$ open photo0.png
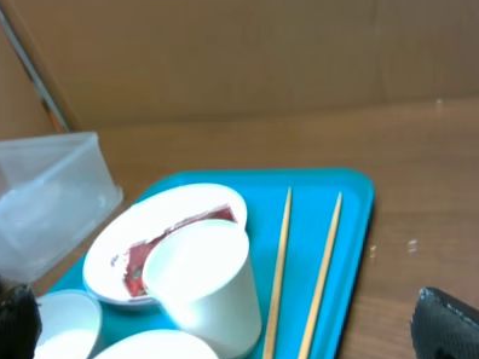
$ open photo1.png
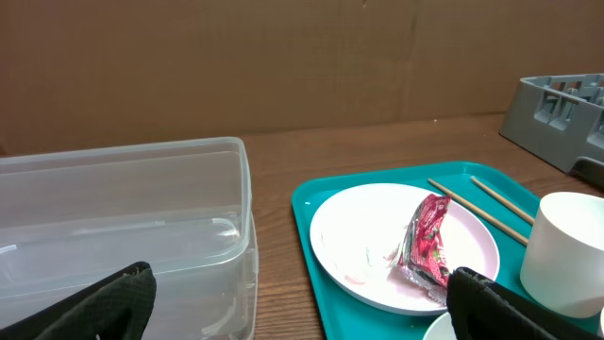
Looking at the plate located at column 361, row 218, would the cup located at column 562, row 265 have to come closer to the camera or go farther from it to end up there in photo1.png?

Farther

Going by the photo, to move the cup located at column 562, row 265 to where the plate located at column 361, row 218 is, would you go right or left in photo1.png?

Left

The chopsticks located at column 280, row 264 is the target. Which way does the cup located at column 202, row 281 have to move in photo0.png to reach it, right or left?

Right

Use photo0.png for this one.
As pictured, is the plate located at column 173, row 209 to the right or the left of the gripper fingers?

Left

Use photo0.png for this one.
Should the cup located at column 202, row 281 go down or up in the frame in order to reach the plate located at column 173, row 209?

Up

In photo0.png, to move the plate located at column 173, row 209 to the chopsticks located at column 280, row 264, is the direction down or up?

Down

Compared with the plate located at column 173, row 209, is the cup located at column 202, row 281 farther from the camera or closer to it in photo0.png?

Closer

